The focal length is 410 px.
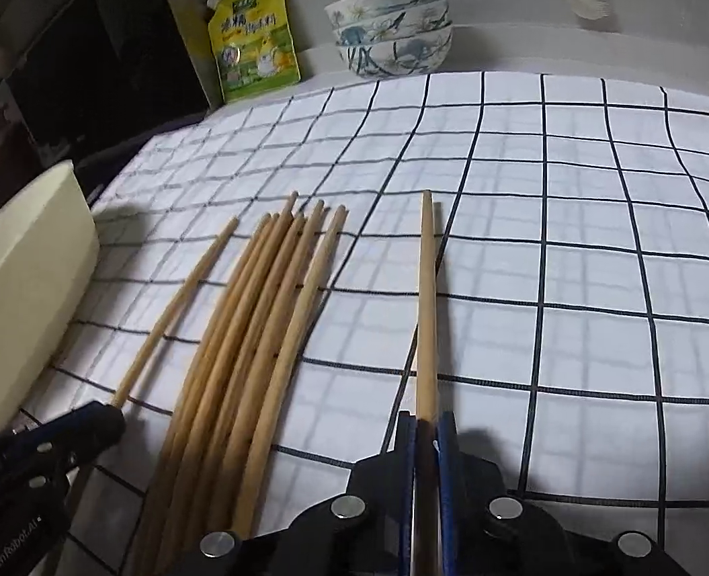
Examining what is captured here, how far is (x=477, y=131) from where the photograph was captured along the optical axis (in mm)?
268

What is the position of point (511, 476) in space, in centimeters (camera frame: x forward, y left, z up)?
(11.1, -4.8, -5.8)

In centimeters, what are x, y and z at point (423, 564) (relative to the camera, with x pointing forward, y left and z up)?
(9.1, -1.6, -7.3)

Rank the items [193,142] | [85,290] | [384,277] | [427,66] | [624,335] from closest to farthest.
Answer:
1. [624,335]
2. [384,277]
3. [85,290]
4. [427,66]
5. [193,142]

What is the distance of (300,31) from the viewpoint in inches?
18.42

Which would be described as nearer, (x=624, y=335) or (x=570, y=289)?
(x=624, y=335)

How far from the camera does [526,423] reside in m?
0.122

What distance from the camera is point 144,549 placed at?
0.123m

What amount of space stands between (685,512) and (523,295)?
0.106 metres

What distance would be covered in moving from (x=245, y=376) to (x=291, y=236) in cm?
8.8

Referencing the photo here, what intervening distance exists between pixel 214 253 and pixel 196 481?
0.144m

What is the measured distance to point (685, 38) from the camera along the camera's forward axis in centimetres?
28.2

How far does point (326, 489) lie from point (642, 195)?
0.696 ft

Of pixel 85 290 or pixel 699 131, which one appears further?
pixel 85 290

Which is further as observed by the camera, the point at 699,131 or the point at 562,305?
the point at 699,131

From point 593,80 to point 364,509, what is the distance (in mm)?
314

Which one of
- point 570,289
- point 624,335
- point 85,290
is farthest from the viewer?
point 85,290

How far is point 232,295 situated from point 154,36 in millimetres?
483

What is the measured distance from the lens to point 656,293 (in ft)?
0.457

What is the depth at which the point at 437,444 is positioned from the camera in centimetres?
10.1

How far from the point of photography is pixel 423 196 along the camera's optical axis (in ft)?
0.723

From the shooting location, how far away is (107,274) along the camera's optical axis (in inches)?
11.14

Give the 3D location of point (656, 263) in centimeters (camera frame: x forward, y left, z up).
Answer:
(14.9, -13.4, 1.5)
